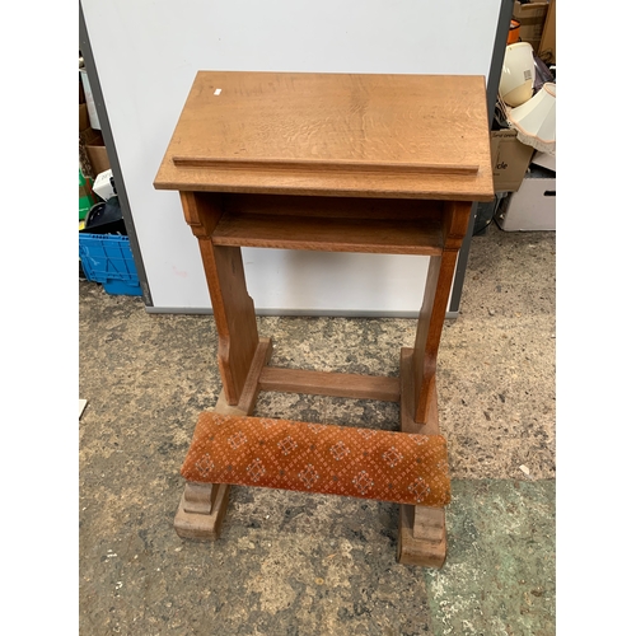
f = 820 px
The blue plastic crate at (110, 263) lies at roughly 2260 mm from the camera.
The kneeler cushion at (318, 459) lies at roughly 1662 mm from the camera.
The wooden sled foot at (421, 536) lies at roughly 1672 mm from the camera.
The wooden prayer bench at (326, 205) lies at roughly 1671 mm from the camera.
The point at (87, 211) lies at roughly 2357 mm from the camera.
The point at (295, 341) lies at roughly 2204 mm from the camera.
